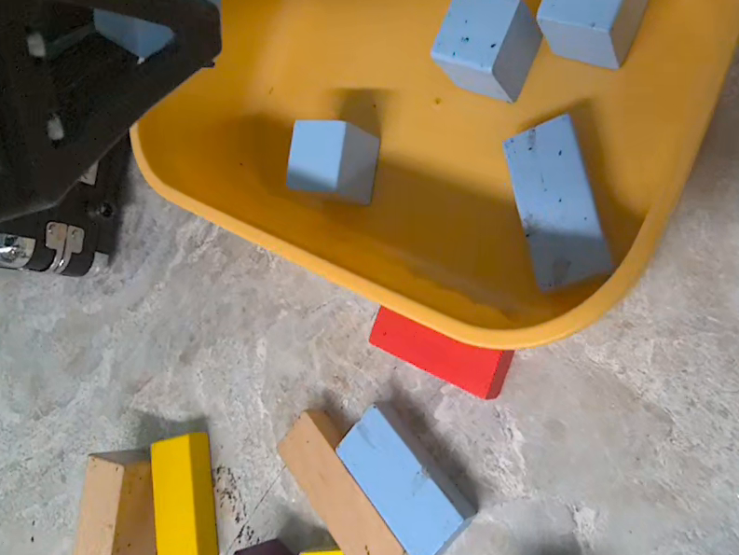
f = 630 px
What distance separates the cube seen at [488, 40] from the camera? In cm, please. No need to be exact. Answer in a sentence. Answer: Measured from the camera, the cube seen at [488, 40] is 25 cm away.
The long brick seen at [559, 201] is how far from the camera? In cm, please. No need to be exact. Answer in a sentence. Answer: The camera is separated from the long brick seen at [559, 201] by 24 cm.
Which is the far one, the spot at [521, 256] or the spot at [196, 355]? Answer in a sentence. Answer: Comparing the spot at [196, 355] and the spot at [521, 256], the more distant object is the spot at [196, 355].
